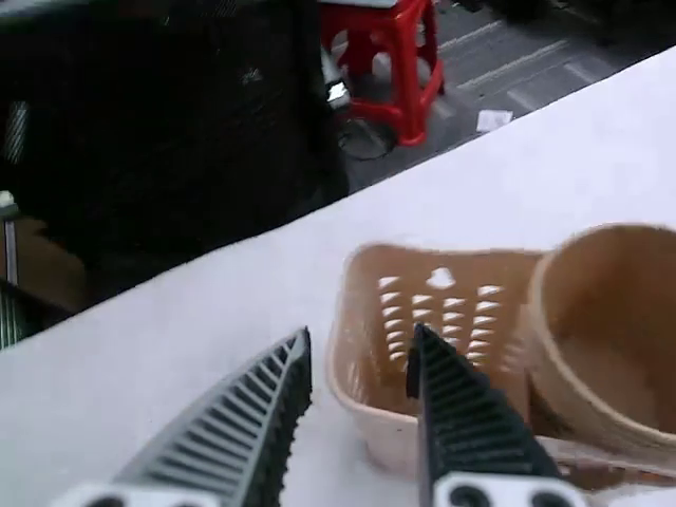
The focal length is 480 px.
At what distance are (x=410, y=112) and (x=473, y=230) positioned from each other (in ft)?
3.473

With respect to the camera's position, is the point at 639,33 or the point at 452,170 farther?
the point at 639,33

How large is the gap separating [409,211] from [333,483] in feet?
0.739

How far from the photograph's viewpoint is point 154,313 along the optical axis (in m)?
0.417

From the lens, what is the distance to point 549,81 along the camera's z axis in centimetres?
156.1

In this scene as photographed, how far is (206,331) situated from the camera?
0.396 m

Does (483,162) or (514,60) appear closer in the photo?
(483,162)

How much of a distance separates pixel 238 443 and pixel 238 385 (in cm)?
1.6

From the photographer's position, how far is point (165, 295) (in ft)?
1.397

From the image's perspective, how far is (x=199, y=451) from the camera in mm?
86

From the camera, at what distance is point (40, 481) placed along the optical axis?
0.356 m

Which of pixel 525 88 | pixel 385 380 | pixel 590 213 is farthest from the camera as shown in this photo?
pixel 525 88

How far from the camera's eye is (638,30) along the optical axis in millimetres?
1605

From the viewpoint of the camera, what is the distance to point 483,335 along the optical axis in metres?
0.271

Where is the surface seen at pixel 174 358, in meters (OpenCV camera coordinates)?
(-0.133, 0.083, 0.389)

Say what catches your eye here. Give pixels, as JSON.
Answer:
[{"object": "basket", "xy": [423, 257]}]

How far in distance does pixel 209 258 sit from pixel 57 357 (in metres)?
0.154

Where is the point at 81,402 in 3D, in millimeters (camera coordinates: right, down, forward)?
(-206, 118, 385)
